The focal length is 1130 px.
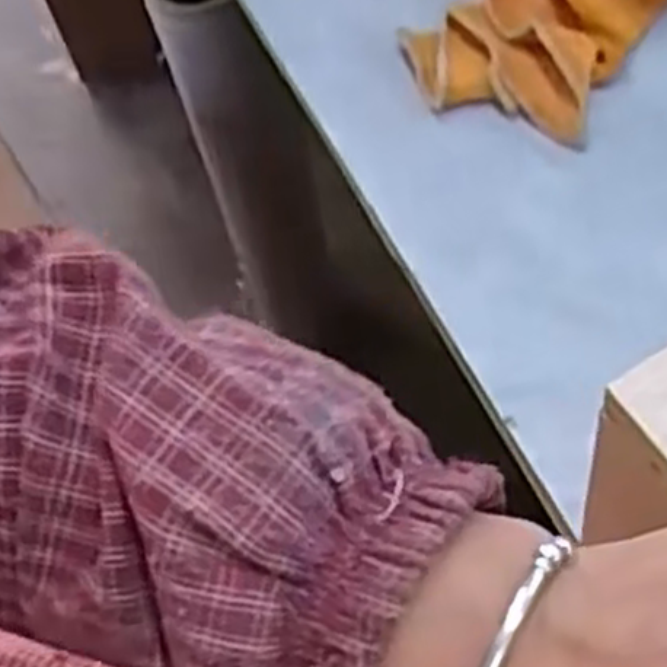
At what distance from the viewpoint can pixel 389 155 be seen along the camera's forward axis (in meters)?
0.46

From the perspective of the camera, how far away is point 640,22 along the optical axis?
0.47 metres

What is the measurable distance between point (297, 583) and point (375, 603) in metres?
0.02

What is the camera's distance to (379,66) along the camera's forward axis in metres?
0.48

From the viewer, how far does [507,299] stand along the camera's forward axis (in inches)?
16.21

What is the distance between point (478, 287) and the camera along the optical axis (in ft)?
1.36

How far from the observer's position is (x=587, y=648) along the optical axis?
20.5 cm

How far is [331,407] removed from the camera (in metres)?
0.23

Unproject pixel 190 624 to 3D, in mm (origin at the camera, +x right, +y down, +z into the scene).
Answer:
(-27, 56, 212)

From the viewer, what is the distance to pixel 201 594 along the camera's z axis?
0.692 feet

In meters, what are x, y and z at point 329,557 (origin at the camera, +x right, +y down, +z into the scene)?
(-0.001, 0.044, 0.218)

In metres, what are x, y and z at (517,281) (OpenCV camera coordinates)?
(0.068, -0.018, 0.415)

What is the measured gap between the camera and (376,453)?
230 mm
